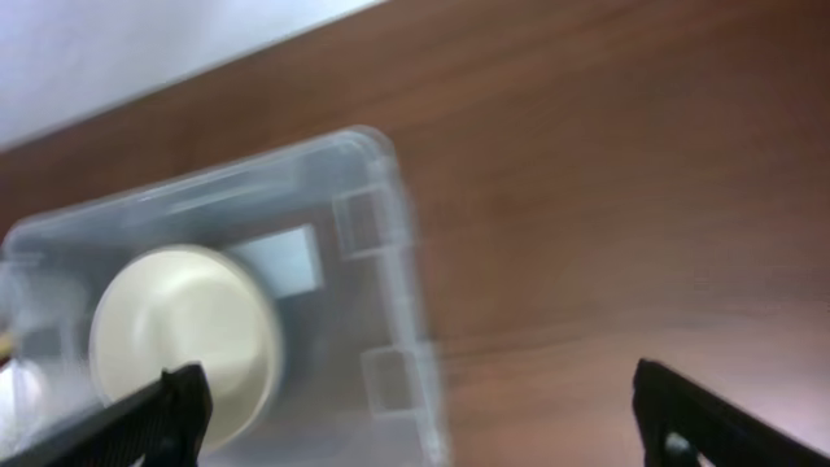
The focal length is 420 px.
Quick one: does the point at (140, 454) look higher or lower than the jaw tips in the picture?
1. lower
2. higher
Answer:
1.
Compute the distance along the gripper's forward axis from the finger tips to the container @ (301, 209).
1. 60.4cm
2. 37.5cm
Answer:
2.
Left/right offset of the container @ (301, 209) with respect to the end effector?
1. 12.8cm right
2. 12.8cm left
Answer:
2.
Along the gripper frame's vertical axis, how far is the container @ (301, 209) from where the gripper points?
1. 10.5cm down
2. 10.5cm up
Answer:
1.
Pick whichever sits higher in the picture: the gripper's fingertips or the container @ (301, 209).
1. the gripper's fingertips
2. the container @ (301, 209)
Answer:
2.
